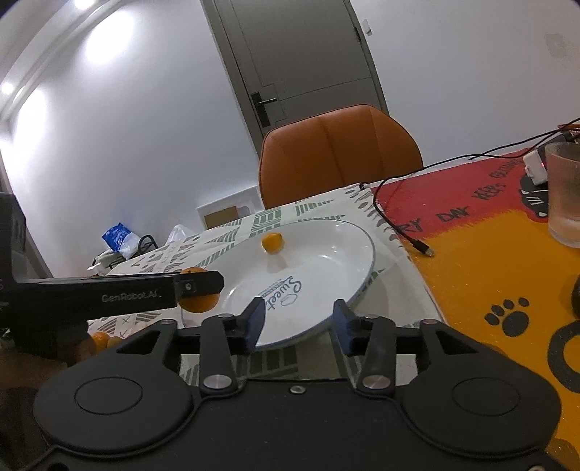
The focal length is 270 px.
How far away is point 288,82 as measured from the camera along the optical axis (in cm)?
146.5

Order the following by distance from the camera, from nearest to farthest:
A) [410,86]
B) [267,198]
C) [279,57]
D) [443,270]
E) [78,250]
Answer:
1. [443,270]
2. [267,198]
3. [410,86]
4. [279,57]
5. [78,250]

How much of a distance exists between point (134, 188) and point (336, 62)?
164.6 centimetres

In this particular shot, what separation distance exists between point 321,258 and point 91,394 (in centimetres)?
28.2

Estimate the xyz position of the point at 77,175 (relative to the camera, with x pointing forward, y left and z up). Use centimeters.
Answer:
(162.2, 180.1, 52.7)

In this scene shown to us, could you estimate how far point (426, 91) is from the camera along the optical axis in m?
0.97

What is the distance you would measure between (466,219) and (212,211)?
1.68 metres

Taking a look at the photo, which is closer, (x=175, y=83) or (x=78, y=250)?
(x=175, y=83)

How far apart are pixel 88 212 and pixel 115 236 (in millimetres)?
439

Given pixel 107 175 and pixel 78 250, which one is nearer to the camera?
pixel 107 175

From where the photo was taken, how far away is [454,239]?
10.97 inches

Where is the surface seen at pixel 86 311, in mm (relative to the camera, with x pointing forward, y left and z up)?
(97, 102, -34)

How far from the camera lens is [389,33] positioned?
1.01 metres

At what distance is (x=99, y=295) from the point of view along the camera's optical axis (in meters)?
0.10

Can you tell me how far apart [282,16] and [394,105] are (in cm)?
90.8

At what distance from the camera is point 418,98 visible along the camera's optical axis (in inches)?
42.54

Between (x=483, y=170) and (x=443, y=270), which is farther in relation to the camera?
(x=483, y=170)

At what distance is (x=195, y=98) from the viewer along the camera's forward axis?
148.5cm

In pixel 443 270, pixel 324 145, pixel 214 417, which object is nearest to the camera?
pixel 214 417

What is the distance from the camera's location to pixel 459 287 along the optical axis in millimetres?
214

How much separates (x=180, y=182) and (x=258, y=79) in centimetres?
86.5

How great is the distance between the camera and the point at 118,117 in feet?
4.87

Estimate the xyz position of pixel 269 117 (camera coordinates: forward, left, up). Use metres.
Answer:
(1.562, 0.174, 0.757)
